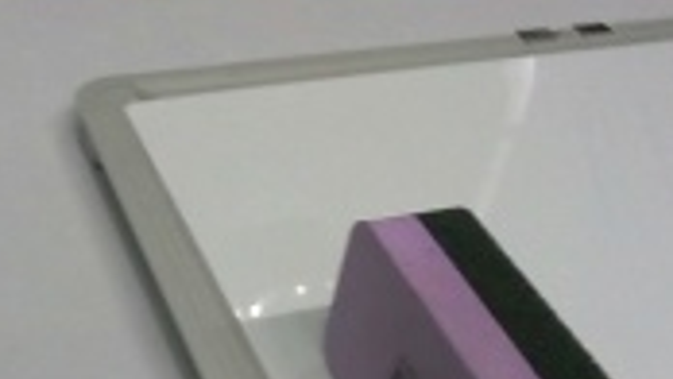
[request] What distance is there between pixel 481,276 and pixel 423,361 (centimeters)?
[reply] approximately 2.3 centimeters
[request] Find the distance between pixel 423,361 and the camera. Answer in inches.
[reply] approximately 7.0 inches
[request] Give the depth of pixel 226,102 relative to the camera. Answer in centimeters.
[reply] approximately 32.1 centimeters
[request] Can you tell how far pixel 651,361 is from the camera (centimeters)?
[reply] approximately 25.0 centimeters
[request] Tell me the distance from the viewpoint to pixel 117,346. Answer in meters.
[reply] approximately 0.226 meters
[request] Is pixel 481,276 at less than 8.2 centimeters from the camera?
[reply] no
